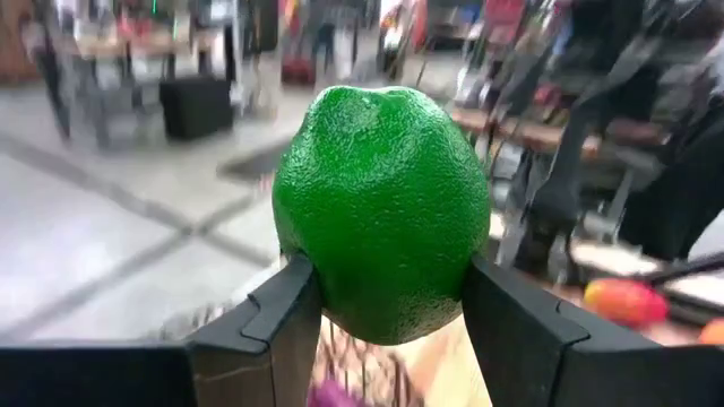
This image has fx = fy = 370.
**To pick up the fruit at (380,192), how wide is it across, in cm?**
6.0

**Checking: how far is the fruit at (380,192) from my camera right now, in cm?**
8.9

